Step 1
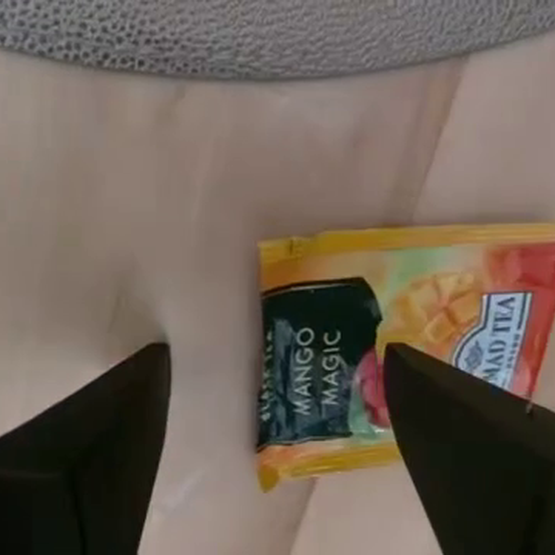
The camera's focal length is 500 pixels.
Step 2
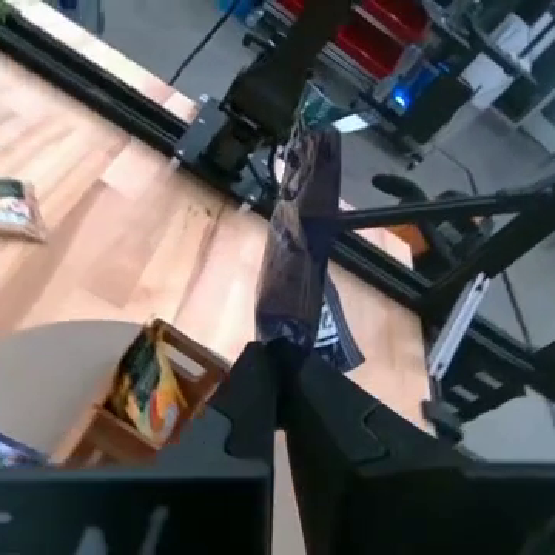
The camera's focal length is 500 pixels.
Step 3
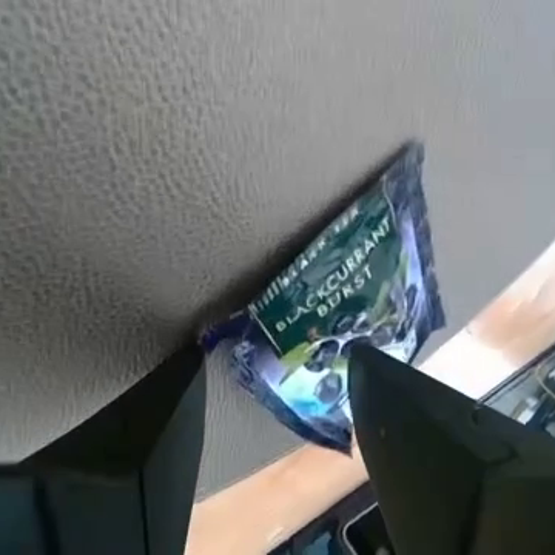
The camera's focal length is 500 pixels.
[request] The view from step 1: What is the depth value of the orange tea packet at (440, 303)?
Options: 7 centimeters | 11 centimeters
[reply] 11 centimeters
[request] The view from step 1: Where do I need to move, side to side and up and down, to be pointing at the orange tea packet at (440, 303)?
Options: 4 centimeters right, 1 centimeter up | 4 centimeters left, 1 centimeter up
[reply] 4 centimeters right, 1 centimeter up
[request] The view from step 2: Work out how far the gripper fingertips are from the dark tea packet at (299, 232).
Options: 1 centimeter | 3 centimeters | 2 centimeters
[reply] 3 centimeters
